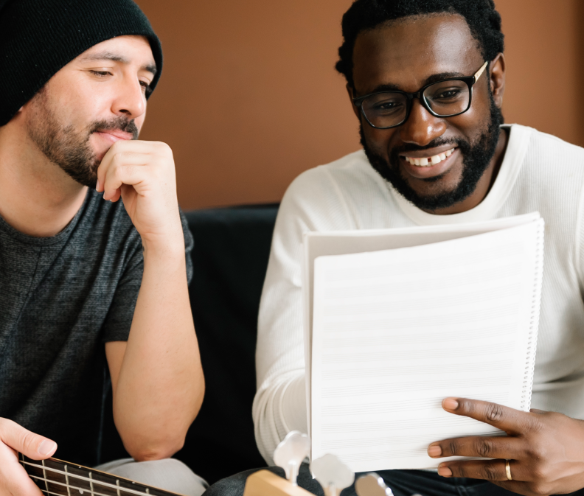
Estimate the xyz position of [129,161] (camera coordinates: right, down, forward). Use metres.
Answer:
(-0.29, -0.15, 1.06)

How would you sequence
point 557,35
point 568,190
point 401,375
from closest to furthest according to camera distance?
point 401,375
point 568,190
point 557,35

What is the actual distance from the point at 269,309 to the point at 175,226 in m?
0.26

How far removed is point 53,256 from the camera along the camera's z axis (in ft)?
4.13

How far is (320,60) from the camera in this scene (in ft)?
6.21

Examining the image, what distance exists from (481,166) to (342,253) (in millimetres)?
571

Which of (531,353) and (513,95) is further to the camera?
(513,95)

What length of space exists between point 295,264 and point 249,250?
44 centimetres

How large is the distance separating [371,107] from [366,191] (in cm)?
22

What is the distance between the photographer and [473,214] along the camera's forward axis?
1.20 meters

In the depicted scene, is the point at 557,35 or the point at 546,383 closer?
the point at 546,383

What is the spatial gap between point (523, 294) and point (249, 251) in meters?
0.98

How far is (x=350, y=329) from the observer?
0.73m

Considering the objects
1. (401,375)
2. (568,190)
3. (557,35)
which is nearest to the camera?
(401,375)

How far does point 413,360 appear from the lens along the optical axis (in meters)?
0.77

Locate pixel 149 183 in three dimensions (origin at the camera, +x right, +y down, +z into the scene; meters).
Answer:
(-0.26, -0.12, 1.07)

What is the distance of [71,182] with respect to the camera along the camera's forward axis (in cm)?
124

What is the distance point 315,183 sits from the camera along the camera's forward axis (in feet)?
4.43

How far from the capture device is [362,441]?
80 centimetres

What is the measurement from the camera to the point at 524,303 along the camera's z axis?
0.79m

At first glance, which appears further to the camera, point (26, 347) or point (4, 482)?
point (26, 347)

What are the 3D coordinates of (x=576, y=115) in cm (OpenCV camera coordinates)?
(82, -39, 179)

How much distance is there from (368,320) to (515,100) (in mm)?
1320
